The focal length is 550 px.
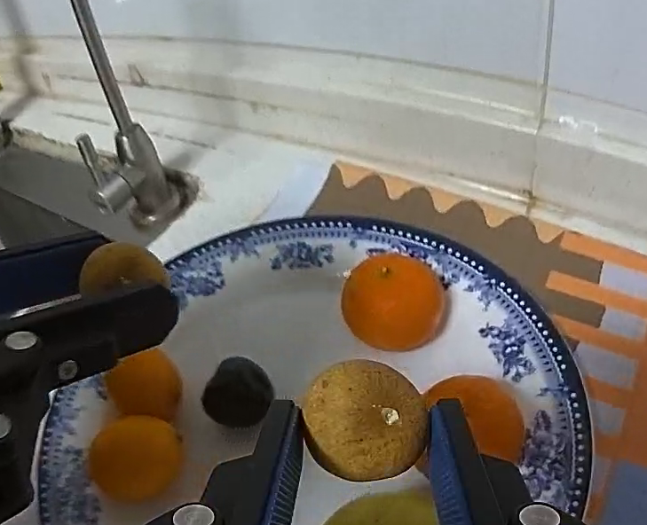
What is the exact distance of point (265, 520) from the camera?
8.1cm

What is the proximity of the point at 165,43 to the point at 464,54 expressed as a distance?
227mm

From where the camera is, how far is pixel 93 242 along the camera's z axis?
0.516 feet

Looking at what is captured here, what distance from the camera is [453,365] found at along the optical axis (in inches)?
8.25

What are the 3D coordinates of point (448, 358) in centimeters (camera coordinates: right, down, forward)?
(5.0, 3.9, 21.2)

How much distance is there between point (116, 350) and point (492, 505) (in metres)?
0.094

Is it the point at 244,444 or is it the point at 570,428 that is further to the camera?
the point at 244,444

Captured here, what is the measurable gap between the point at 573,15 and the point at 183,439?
0.249 meters

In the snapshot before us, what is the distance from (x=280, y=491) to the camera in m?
0.092

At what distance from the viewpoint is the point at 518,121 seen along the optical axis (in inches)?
10.20

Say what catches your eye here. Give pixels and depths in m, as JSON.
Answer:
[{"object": "tan round fruit", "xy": [363, 432], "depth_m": 0.108}, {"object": "dark fruit", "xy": [239, 390], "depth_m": 0.198}, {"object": "blue-and-white plate", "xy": [544, 360], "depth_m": 0.196}]

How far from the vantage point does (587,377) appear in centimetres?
20.0

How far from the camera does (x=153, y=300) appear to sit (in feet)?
0.457

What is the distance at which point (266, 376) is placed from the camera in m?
0.209

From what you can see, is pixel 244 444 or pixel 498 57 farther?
pixel 498 57

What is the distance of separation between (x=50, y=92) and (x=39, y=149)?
0.261 feet

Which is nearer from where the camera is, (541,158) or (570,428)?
(570,428)

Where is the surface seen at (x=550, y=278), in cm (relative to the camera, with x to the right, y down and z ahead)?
(10.4, 0.7, 23.6)
